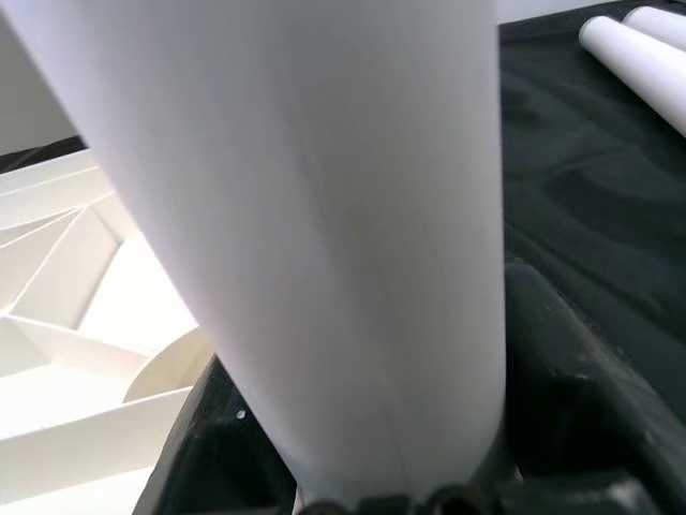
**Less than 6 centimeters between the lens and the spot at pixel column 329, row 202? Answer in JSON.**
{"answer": true}

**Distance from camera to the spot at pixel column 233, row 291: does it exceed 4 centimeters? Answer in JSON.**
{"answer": true}

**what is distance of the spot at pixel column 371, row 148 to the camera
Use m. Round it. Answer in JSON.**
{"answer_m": 0.05}

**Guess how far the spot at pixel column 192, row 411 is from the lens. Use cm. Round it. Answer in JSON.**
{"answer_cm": 6}

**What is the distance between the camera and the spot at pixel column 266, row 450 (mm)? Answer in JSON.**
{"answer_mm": 62}

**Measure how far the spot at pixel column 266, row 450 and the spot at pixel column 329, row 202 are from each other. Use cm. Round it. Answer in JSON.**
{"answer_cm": 4}

